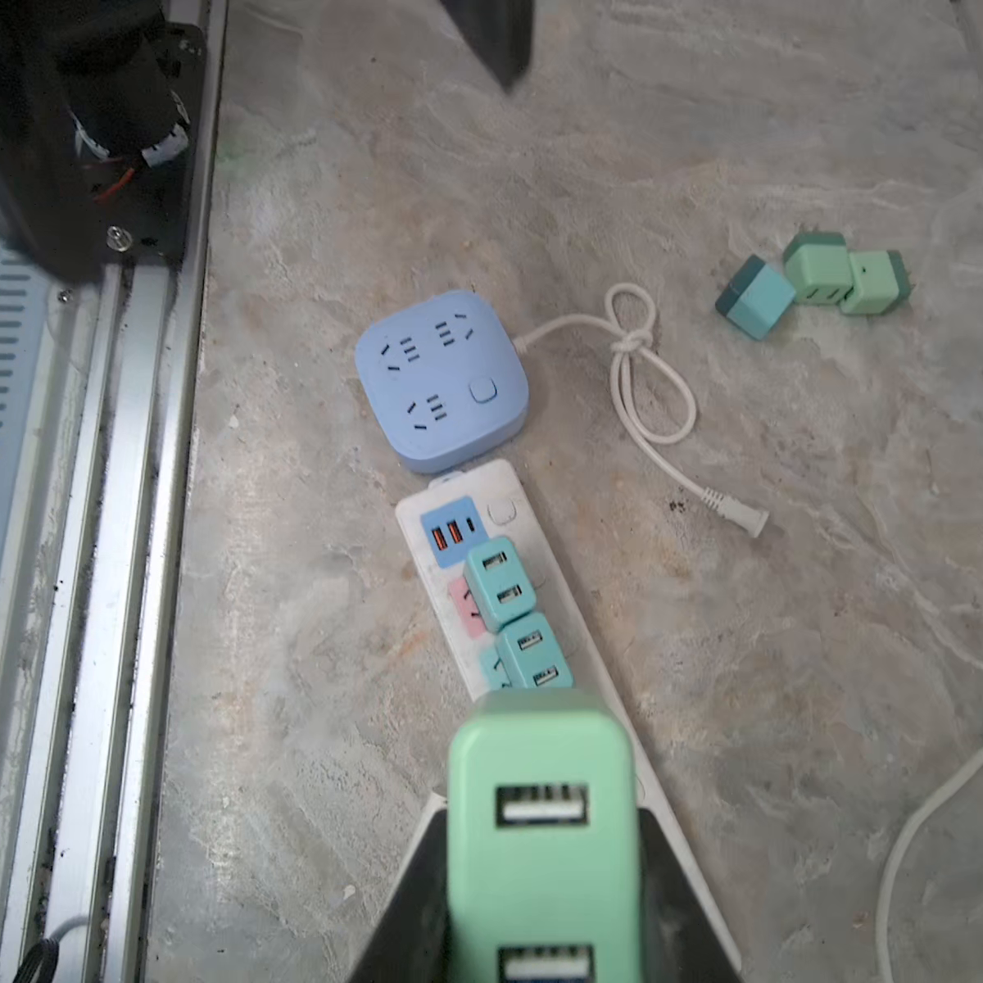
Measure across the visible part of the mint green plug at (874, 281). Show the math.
Actual size: about 5.1 cm
Edge pixels: (874, 251), (874, 314)
Apparent size = 314 - 251 = 63 px
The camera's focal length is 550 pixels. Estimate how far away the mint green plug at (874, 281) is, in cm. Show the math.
Depth = focal length * actual size / apparent size = 550 * 5.1 / 63 = 44.5 cm
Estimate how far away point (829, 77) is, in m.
0.558
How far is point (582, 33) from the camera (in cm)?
52.4
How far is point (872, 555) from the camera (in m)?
0.412
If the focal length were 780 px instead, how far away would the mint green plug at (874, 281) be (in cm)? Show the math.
Depth = focal length * actual size / apparent size = 780 * 5.1 / 63 = 63.1 cm
